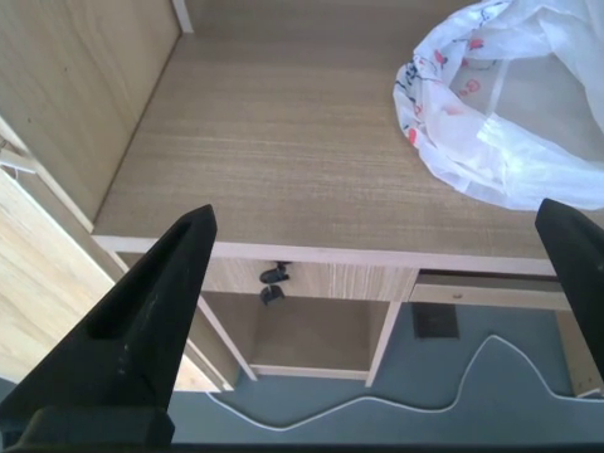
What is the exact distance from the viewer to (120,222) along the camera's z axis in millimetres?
411

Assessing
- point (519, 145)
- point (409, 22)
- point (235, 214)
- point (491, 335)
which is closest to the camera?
point (519, 145)

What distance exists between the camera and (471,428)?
0.921 meters

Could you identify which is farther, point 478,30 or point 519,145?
point 478,30

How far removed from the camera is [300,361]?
0.892 m

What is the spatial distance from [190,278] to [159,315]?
0.065ft

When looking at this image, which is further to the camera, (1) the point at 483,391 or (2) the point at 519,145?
(1) the point at 483,391

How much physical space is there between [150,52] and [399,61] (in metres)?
0.305

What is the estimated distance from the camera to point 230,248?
0.395m

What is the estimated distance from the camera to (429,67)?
45.0 centimetres

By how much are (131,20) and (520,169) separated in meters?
0.419

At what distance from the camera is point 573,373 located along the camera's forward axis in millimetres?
960

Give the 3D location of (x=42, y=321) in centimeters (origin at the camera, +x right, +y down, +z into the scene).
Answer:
(-35.2, 13.0, 59.2)

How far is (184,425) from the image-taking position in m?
0.960

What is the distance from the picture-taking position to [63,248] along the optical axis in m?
0.415

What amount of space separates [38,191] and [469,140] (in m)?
0.365

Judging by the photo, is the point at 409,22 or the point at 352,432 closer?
the point at 409,22

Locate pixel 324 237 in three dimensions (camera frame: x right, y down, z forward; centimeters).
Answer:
(2.2, 1.2, 38.8)

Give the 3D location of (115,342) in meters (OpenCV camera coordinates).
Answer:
(-0.035, 0.022, 0.082)

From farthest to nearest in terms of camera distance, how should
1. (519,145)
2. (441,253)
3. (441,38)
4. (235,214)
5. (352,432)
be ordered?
1. (352,432)
2. (441,38)
3. (235,214)
4. (441,253)
5. (519,145)

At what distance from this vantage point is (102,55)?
1.356 feet

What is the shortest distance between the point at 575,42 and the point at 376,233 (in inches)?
14.12

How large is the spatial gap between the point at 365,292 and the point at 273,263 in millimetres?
127
